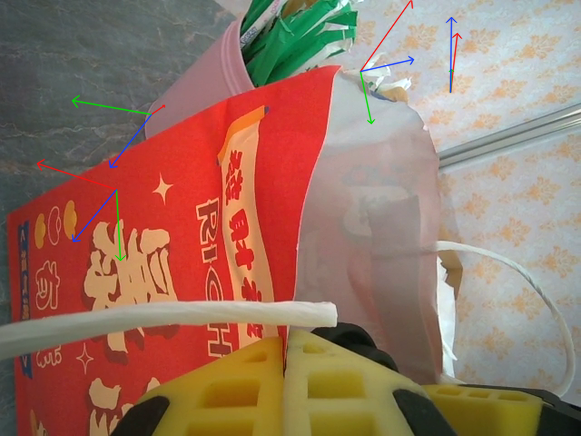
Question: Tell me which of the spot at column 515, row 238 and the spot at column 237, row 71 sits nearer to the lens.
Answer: Of the spot at column 237, row 71 and the spot at column 515, row 238, the one nearer the lens is the spot at column 237, row 71.

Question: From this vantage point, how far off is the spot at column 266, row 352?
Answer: Measured from the camera, the spot at column 266, row 352 is 0.078 m away.

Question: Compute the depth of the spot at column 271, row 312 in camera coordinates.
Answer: The camera depth at the spot at column 271, row 312 is 0.079 m.

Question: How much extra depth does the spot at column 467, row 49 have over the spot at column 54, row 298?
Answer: The spot at column 467, row 49 sits deeper in the scene than the spot at column 54, row 298, by 0.351 m.

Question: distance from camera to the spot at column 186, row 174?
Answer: The image puts the spot at column 186, row 174 at a depth of 0.143 m.

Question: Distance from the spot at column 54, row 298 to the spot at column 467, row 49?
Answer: Straight-line distance, the spot at column 467, row 49 to the spot at column 54, row 298: 0.639 m.

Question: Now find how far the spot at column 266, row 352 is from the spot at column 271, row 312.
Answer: The actual distance between the spot at column 271, row 312 and the spot at column 266, row 352 is close to 0.009 m.

